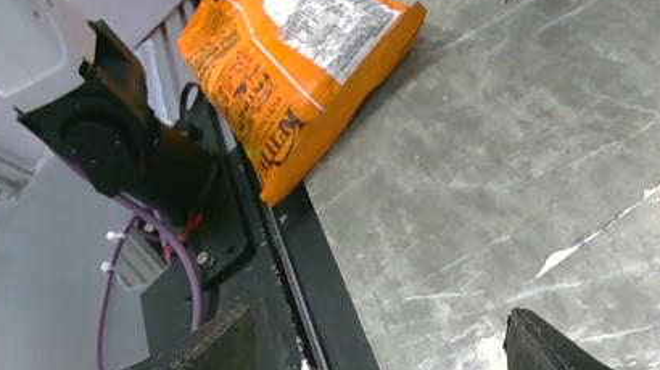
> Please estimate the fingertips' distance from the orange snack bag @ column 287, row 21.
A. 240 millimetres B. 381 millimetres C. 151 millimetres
B
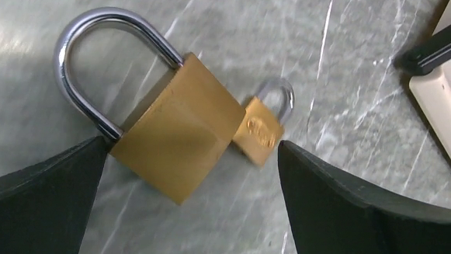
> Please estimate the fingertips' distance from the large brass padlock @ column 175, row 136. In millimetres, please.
9 millimetres
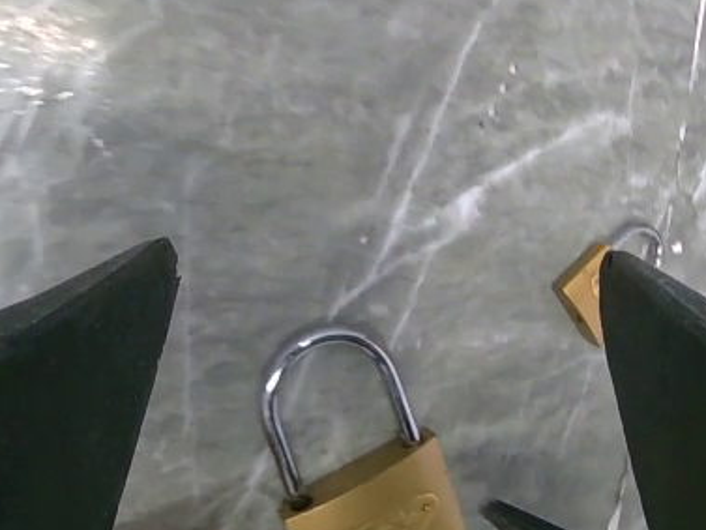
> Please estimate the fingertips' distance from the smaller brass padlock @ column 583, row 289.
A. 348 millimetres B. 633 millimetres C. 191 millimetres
C
